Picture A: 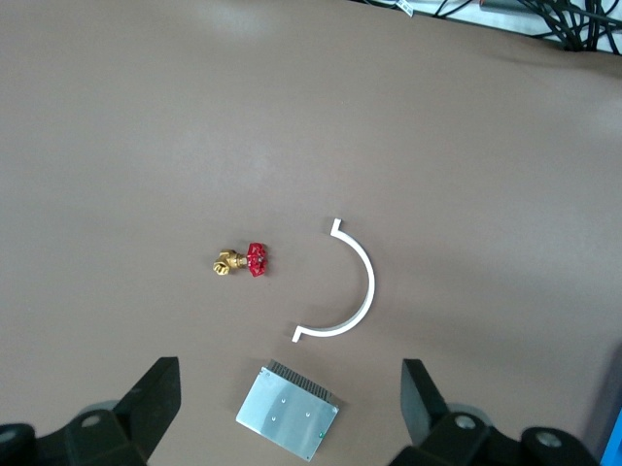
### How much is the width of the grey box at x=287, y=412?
13.1 centimetres

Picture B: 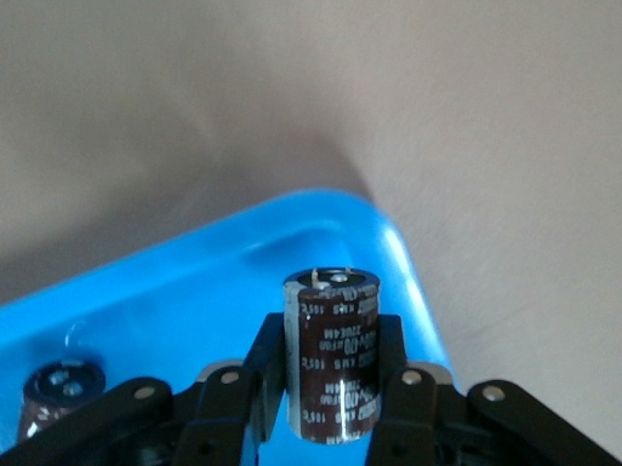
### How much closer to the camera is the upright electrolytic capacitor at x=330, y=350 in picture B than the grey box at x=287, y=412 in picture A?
43.4 centimetres

